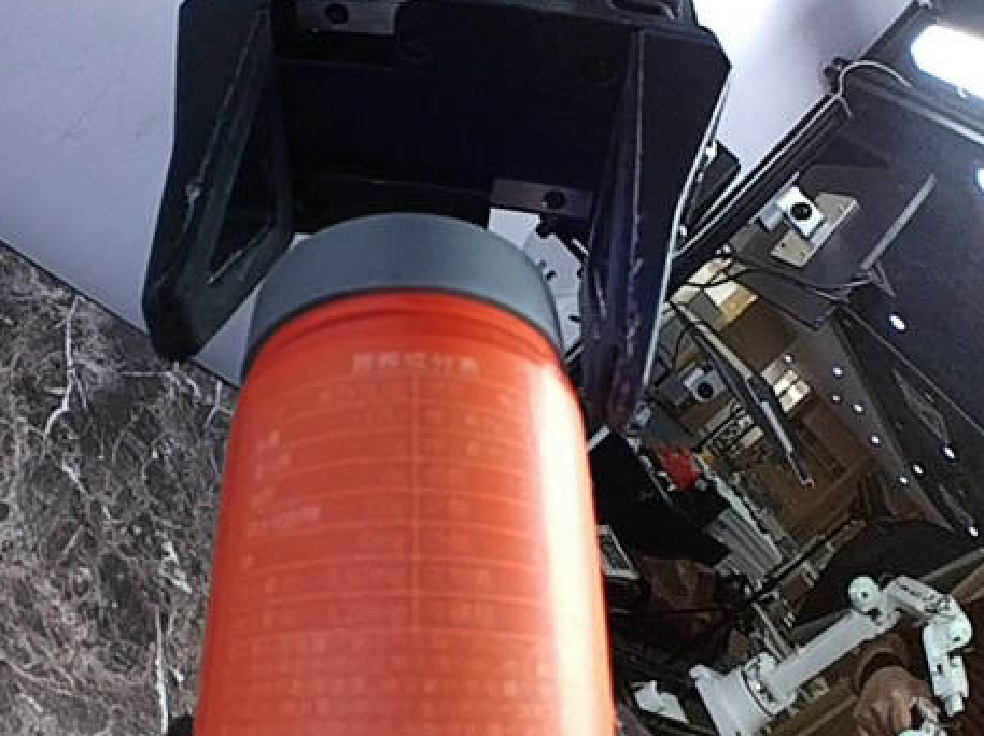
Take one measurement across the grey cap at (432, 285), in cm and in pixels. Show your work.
Actual size ≈ 4.1 cm
Edge pixels: (259, 297), (542, 279)
Size in the image = √((542 − 259)² + (297 − 279)²) = 284 px
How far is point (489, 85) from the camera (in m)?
0.152
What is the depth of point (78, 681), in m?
0.368
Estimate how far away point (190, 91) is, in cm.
13.1
